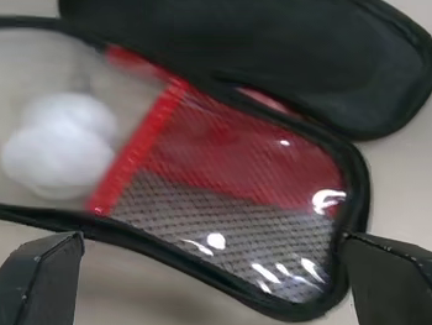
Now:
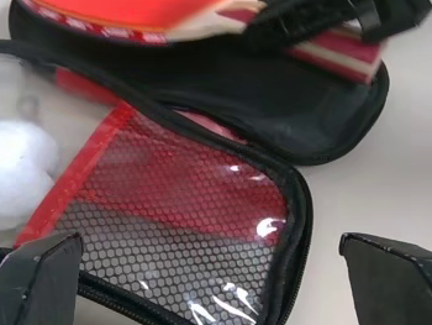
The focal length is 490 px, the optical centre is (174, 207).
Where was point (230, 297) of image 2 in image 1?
[293, 265]
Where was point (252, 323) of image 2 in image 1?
[318, 290]
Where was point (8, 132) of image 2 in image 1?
[68, 106]
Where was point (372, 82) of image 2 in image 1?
[423, 58]
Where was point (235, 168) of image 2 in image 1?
[290, 142]
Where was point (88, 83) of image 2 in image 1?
[142, 60]
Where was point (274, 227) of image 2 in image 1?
[332, 200]
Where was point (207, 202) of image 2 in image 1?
[266, 174]
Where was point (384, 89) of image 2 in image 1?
out of view
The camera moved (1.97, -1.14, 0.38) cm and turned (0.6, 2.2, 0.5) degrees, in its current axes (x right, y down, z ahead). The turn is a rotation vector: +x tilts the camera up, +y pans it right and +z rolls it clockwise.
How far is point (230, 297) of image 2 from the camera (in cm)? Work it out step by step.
Match in image 1: (293, 265)
Lens distortion: small
Corrected for the turn = (293, 265) rotated by (-0.6, -2.2, -0.5) degrees = (274, 269)
Parallax in x = 274 − 230 = 44 px
Pixels from centre = 274 − 174 = 100 px
Depth = (focal length × move right − pixels from centre × move ahead) / parallax = (490 × 1.97 − 100 × 0.38) / 44 = (965.3 − 38) / 44 = 927.3 / 44 = 21.1 cm
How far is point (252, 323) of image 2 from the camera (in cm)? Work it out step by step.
Match in image 1: (318, 290)
Lens distortion: small
Corrected for the turn = (318, 290) rotated by (-0.6, -2.2, -0.5) degrees = (299, 293)
Parallax in x = 299 − 252 = 47 px
Pixels from centre = 299 − 174 = 125 px
Depth = (focal length × move right − pixels from centre × move ahead) / parallax = (490 × 1.97 − 125 × 0.38) / 47 = (965.3 − 47.5) / 47 = 917.8 / 47 = 19.5 cm
